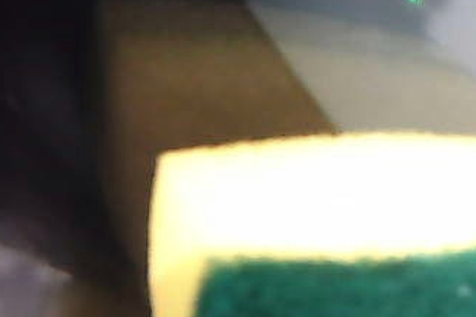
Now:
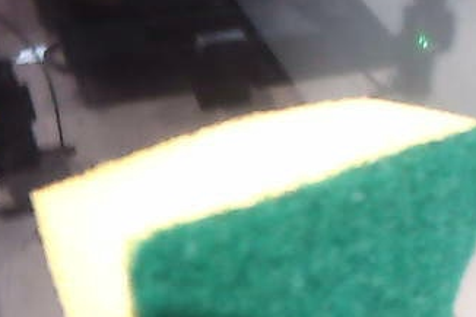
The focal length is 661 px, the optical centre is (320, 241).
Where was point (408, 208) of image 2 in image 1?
moved
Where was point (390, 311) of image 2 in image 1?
moved
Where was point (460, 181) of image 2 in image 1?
moved
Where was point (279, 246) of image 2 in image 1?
moved
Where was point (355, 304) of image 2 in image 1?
moved
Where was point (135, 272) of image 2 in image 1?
moved
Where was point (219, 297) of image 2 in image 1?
moved
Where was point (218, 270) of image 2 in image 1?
moved
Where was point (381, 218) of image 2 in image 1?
moved
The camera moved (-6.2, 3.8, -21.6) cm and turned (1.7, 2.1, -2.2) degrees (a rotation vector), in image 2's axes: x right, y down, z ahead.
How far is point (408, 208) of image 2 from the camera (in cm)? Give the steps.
Same point in image 1: it moved, so can't triangulate
Depth by eye ≈ 8.5 cm
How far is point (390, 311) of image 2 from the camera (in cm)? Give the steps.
Same point in image 1: it moved, so can't triangulate
Depth by eye ≈ 8.9 cm
